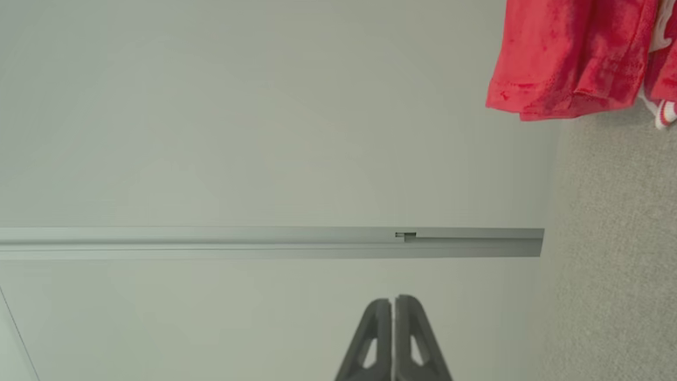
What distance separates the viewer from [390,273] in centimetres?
64.1

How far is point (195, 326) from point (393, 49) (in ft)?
1.664

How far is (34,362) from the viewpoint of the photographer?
712 mm

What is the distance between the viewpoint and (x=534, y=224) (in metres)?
0.605

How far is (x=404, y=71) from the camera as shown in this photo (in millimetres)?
586

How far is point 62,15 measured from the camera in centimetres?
61.4

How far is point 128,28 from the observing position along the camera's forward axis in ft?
2.007

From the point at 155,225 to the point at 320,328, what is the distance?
28.9 cm

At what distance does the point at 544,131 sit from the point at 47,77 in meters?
0.665

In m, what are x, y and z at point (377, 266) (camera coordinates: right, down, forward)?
(0.058, 0.114, 0.641)

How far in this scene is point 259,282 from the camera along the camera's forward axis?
664mm

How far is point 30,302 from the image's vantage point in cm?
69.2

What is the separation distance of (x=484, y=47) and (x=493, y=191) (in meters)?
0.187

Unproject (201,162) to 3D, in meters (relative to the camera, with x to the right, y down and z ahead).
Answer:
(-0.190, -0.036, 0.637)

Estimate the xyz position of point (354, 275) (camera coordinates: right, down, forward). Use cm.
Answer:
(2.2, 13.0, 64.9)

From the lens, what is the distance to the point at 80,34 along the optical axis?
61.7 cm

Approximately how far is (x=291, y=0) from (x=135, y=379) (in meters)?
0.630

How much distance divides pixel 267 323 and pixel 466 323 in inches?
12.62
